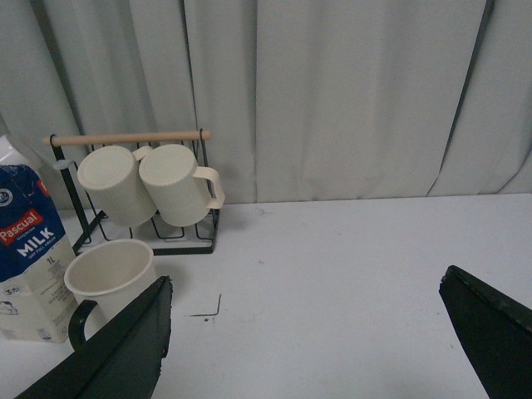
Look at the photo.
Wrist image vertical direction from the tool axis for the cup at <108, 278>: down
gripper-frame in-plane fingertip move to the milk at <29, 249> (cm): left 24.9, down 13.8
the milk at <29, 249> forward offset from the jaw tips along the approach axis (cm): 18.8
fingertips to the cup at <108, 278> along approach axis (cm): 23.3
